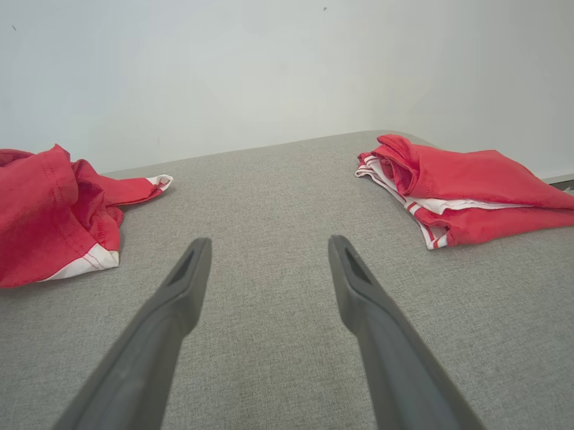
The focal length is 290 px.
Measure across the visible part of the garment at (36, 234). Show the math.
Actual size ≈ 10.4 cm
Edge pixels: (29, 152), (40, 281)
Size in the image = √((40 − 29)² + (281 − 152)²) = 129 px
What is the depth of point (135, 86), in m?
0.573
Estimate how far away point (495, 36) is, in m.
0.614
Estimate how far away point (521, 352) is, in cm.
18.0
